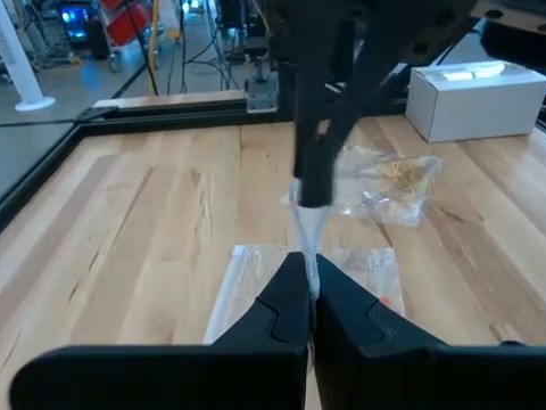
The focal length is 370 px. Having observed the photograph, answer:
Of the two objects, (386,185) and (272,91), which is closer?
(386,185)

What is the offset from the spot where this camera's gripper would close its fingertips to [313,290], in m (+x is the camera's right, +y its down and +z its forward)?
(-0.001, -0.001, -0.028)

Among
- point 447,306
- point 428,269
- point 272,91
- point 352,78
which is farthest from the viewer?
point 272,91

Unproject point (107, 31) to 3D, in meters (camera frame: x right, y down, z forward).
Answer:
(-1.612, -1.691, 3.580)

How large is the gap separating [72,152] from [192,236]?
0.32m

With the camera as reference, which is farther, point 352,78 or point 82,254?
point 82,254

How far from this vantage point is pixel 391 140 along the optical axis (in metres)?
0.55

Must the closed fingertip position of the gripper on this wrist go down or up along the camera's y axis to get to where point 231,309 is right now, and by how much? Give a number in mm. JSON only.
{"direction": "down", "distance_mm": 69}

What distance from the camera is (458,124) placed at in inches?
20.33

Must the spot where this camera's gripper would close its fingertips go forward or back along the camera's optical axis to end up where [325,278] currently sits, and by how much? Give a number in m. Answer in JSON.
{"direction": "back", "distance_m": 0.023}

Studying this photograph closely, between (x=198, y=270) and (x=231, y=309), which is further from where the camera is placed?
(x=198, y=270)

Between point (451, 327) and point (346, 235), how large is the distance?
13.1 centimetres

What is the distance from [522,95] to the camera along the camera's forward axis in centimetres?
49.6

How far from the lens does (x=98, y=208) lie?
0.45 meters

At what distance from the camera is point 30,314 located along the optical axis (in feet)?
1.06

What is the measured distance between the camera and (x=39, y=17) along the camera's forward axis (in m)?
3.74

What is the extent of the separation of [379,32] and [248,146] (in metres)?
0.44

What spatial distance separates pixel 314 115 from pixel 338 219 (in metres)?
0.28

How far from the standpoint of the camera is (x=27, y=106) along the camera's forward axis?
3.03 meters

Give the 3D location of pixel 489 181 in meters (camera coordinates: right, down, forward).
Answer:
(0.263, -0.028, 0.444)

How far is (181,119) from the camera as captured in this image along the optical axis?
24.60 inches

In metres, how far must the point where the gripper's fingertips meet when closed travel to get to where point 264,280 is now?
0.23

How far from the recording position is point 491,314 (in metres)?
0.29

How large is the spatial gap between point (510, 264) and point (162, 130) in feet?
1.75

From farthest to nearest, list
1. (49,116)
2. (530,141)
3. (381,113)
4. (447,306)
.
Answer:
(49,116) > (381,113) > (530,141) > (447,306)

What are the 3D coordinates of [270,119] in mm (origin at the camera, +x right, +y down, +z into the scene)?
(-5, -145, 624)

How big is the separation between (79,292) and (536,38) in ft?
1.24
